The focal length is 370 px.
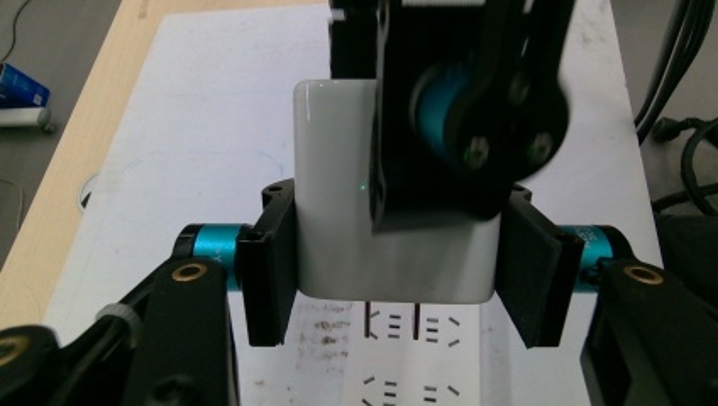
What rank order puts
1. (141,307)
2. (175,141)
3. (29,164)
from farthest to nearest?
1. (29,164)
2. (175,141)
3. (141,307)

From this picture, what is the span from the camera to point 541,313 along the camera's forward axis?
3.00 inches

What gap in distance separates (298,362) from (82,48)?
6.410 ft

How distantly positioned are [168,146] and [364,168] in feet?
1.158

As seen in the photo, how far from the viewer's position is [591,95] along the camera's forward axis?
12.76 inches

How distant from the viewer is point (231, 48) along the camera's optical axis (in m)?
0.413

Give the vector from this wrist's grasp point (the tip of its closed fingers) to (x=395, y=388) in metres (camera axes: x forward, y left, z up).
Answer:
(0.124, -0.013, -0.117)

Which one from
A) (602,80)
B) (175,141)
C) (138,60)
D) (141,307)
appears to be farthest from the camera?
(138,60)

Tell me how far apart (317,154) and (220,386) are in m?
0.055

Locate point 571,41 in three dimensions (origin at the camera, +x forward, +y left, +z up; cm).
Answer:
(34.7, -20.2, 15.4)

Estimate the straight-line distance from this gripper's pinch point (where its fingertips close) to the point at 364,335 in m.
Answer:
0.162

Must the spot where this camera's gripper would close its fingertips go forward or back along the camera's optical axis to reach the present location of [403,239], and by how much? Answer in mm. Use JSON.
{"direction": "back", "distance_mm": 23}

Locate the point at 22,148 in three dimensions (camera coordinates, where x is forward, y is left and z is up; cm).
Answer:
(143.9, 132.6, 21.8)

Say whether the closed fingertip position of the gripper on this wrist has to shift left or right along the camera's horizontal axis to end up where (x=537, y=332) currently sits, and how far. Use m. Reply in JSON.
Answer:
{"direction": "right", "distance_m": 0.028}

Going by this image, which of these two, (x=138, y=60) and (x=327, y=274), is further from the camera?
(x=138, y=60)

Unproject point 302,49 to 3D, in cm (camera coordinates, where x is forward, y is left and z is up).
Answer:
(39.4, 6.1, 16.5)

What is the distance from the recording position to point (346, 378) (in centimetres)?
24.3

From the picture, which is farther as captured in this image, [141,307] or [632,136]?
[632,136]

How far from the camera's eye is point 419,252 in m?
0.090

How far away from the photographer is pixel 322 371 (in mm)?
273

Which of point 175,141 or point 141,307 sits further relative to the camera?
point 175,141

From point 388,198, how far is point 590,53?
36.7 cm

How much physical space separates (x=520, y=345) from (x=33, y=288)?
43.5 cm

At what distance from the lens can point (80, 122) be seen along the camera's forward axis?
0.424 metres

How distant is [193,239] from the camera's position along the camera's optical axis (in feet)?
0.280

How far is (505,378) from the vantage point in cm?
25.3
